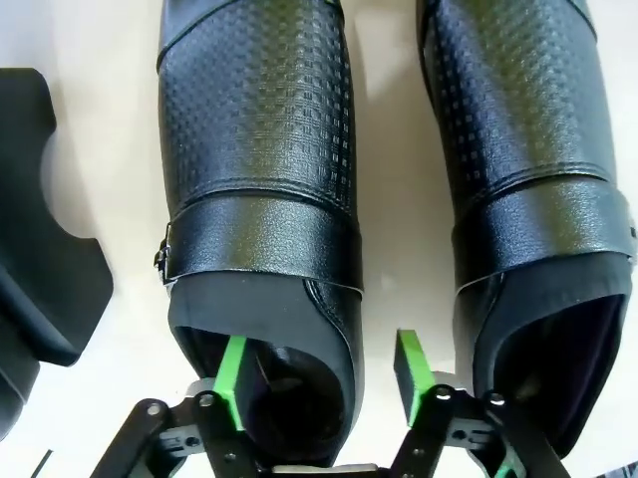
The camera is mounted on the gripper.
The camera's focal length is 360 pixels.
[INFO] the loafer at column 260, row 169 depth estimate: 4.5 inches
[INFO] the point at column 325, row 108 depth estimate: 4.8 inches
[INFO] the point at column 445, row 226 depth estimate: 7.1 inches
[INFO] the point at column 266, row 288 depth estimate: 4.3 inches
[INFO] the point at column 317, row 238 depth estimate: 4.5 inches
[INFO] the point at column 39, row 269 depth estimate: 6.5 inches
